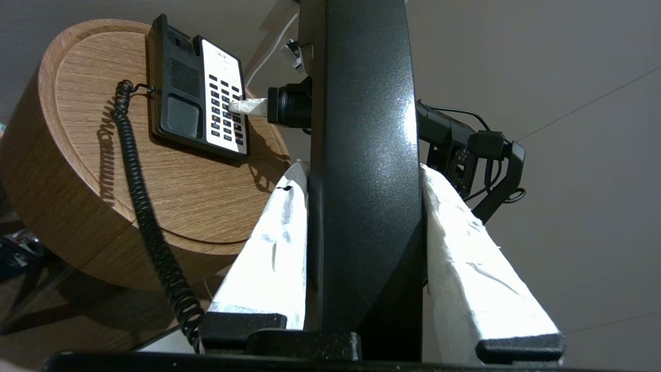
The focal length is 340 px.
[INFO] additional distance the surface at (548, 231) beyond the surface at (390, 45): 0.693 meters
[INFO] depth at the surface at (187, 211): 0.447 meters
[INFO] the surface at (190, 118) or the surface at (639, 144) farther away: the surface at (639, 144)
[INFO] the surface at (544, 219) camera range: 0.811 meters
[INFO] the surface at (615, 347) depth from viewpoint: 0.787 meters
